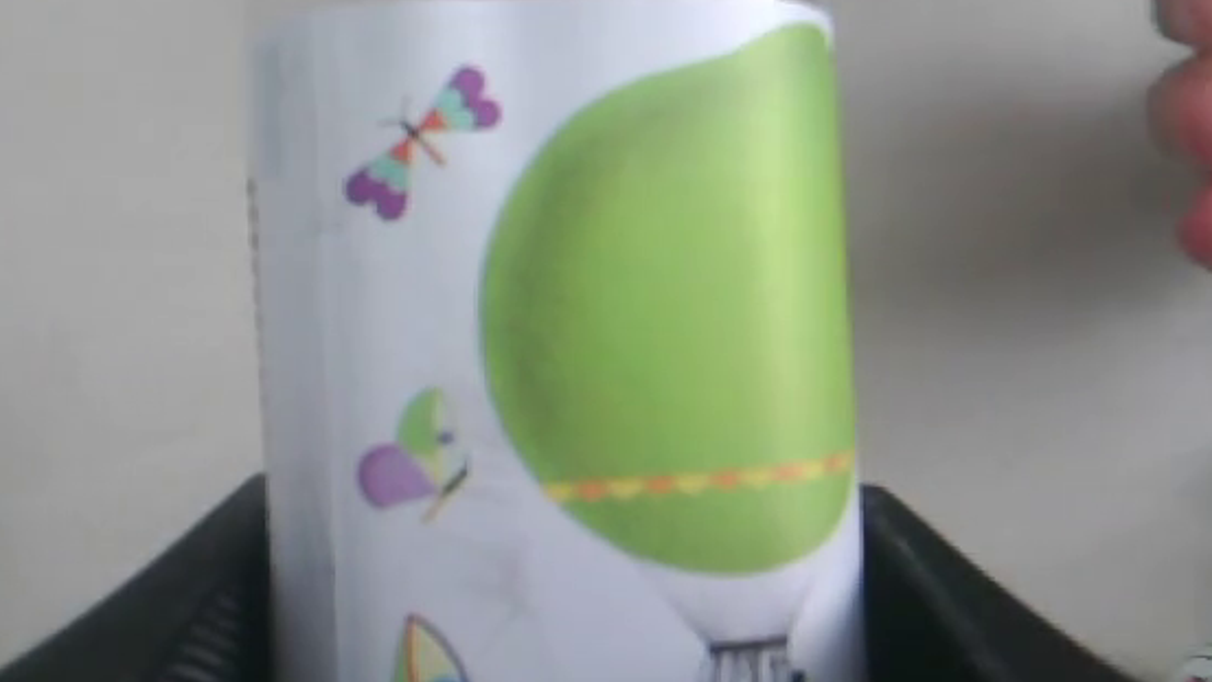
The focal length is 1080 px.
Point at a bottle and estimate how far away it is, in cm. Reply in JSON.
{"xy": [546, 174], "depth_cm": 9.3}
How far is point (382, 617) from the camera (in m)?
0.089
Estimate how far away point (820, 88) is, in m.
0.103
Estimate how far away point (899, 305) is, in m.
0.288
